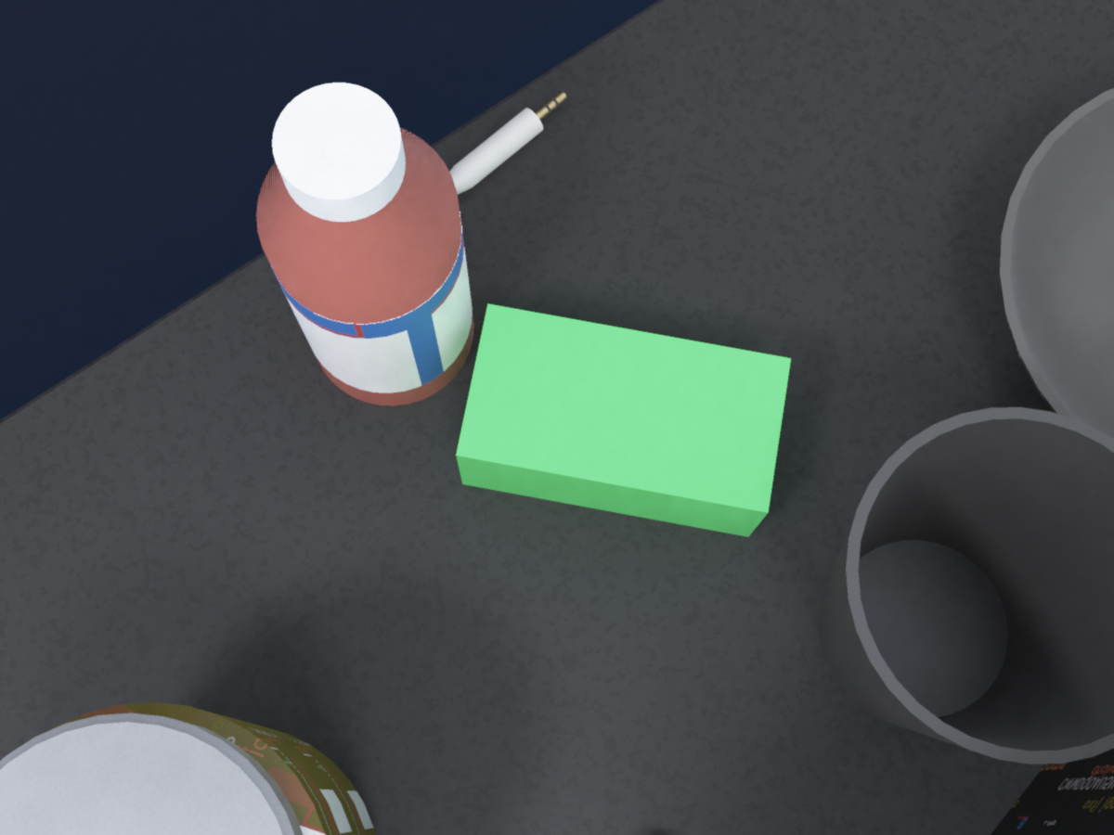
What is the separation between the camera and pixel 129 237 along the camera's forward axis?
2.420 feet

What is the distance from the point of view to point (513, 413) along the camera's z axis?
415 millimetres

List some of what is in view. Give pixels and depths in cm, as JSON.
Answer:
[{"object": "block", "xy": [623, 420], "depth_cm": 41.5}, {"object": "plug", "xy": [501, 145], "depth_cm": 47.0}]

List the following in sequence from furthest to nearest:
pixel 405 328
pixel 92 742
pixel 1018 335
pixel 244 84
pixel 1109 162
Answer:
pixel 244 84, pixel 1109 162, pixel 1018 335, pixel 405 328, pixel 92 742

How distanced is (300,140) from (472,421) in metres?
0.112

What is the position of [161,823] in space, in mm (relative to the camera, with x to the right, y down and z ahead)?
(-84, 87, 301)

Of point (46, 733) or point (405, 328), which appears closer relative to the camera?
point (46, 733)

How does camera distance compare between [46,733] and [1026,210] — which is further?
[1026,210]

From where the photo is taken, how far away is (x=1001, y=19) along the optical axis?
0.495 metres

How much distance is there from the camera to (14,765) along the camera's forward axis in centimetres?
30.3

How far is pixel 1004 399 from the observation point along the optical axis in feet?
1.505

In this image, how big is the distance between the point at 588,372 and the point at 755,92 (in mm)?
134

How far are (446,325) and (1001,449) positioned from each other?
0.517 feet

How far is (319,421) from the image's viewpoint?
453 millimetres

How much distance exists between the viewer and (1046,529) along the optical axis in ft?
1.300

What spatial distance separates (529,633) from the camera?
43.7 cm

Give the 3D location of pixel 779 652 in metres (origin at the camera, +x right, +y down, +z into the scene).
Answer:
(0.069, 0.073, 0.436)

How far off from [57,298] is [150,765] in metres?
0.493
